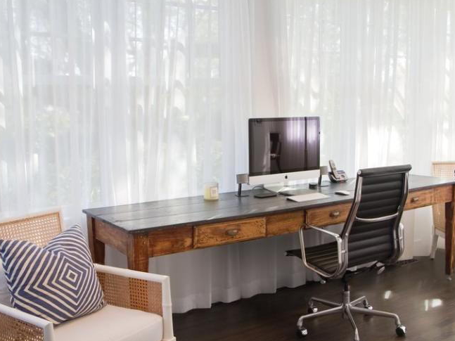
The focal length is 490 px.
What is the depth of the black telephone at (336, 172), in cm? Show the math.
Edge pixels: (328, 160), (347, 179)
True size parallel to the image plane ≈ 20.2 cm
Apparent size = sqrt((347 - 328)^2 + (179 - 160)^2) = 27 px
Depth = focal length * true size / apparent size = 490 * 20.2 / 27 = 366.6 cm
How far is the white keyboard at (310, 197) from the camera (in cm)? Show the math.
Edge pixels: (288, 200), (327, 195)
True size parallel to the image plane ≈ 24.9 cm
Apparent size = sqrt((327 - 288)^2 + (200 - 195)^2) = 39 px
Depth = focal length * true size / apparent size = 490 * 24.9 / 39 = 312.8 cm
